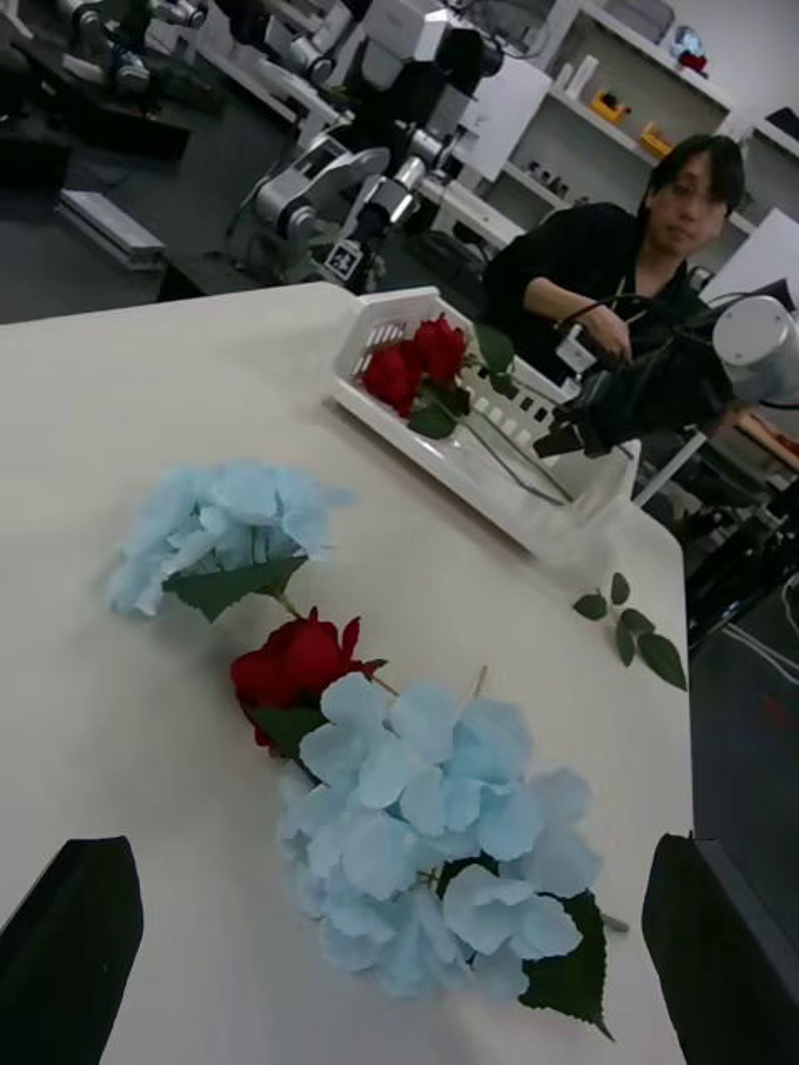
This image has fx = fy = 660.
Is the red flower located at (395, 375) too wide to fit between the fingers when they open to 2.8cm? (Y/N)

Y

In the frame, is the blue flower located at (232, 516) to the right or to the left of the red flower located at (395, 375)?

left

How does the red flower located at (395, 375) compare with the blue flower located at (232, 516) in distance from the camera? Answer closer or farther.

farther

